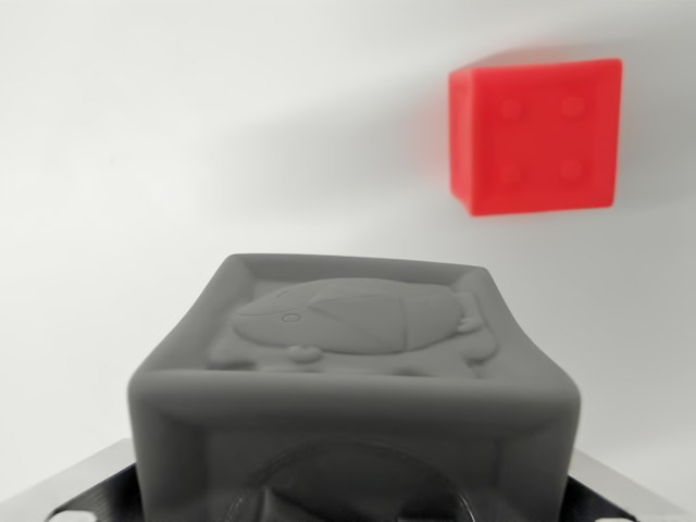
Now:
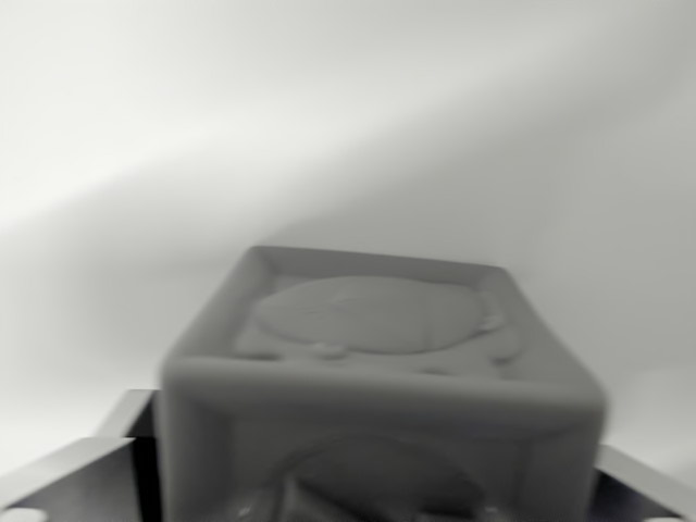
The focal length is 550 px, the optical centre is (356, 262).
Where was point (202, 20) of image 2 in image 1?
[72, 221]
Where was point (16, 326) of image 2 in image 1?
out of view
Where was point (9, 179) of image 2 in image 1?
out of view
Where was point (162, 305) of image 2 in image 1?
[49, 324]
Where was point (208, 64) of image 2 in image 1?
[73, 236]
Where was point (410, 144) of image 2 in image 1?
[152, 273]
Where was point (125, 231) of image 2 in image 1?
[36, 293]
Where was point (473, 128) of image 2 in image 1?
[177, 270]
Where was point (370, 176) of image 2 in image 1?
[136, 283]
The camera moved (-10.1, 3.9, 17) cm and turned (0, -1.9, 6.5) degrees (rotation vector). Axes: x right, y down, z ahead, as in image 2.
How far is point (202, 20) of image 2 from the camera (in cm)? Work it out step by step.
In image 1: (72, 221)
Lens distortion: small
Without the rotation = (72, 221) rotated by (0, 1.9, -6.5) degrees = (92, 253)
Parallax in y = 253 − 20 = 233 px
Pixels from centre = 253 − 262 = -9 px
Depth = (focal length × move down − pixels from centre × move ahead) / parallax = (550 × 3.9 − (-9) × 17) / 233 = (2145 − (-153)) / 233 = 2298 / 233 = 9.9 cm
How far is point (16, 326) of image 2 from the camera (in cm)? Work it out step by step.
In image 1: out of view, so can't triangulate
Depth ≈ 11.8 cm
